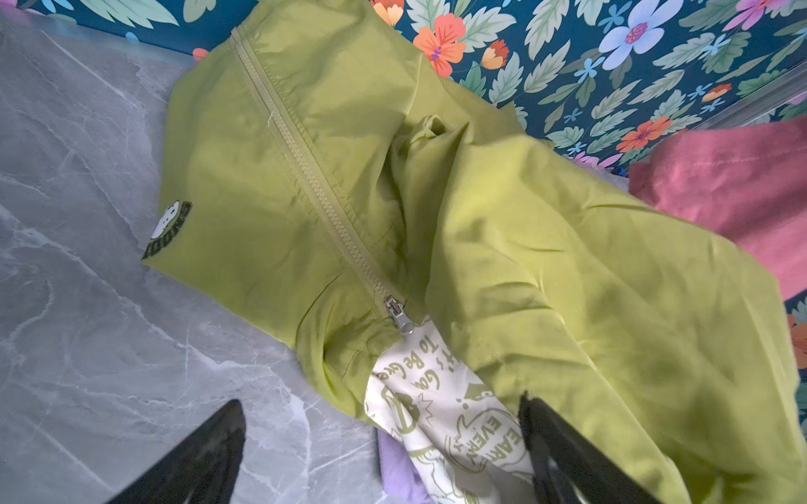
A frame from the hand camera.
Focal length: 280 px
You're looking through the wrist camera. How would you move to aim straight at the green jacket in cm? left 1.8, up 3.5
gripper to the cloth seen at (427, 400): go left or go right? right
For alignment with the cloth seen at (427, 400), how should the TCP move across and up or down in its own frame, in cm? right 3.0, down 8.8
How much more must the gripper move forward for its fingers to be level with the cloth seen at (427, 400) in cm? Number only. 7.3
